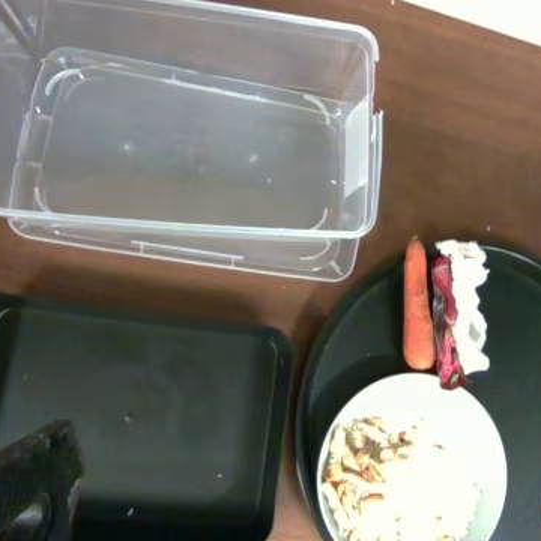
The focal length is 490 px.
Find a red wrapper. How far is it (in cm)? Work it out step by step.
Location: (444, 299)
Endpoints: (436, 259), (453, 387)
Size in pixels = sqrt((453 - 436)^2 + (387 - 259)^2) = 129 px
Actual size ≈ 12.5 cm
Depth = focal length * actual size / size in pixels = 490 * 12.5 / 129 = 47.5 cm
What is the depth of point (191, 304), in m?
0.460
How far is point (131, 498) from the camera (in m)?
0.422
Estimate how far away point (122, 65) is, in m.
0.477
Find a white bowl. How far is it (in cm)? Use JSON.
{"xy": [406, 395], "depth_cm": 46.8}
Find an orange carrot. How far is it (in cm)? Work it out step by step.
Location: (420, 335)
Endpoints: (419, 239), (419, 368)
Size in pixels = 368 - 239 = 129 px
Actual size ≈ 12.4 cm
Depth = focal length * actual size / size in pixels = 490 * 12.4 / 129 = 47.1 cm
